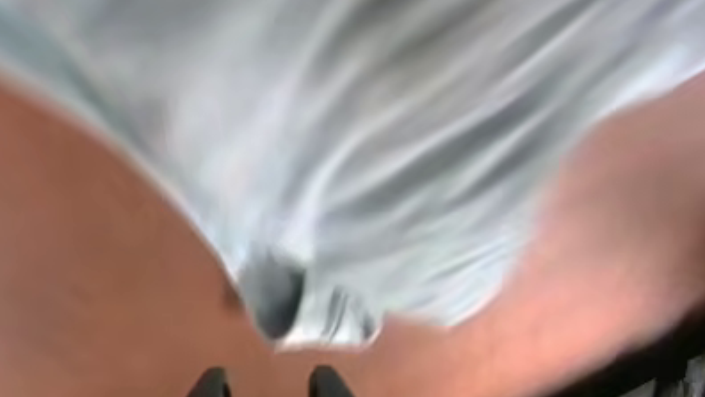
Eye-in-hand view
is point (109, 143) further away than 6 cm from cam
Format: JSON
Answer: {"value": true}
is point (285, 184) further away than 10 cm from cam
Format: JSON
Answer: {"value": true}
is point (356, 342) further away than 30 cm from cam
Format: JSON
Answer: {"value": false}
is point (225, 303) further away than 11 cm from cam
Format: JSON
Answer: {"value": true}
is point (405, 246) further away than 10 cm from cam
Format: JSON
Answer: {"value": true}
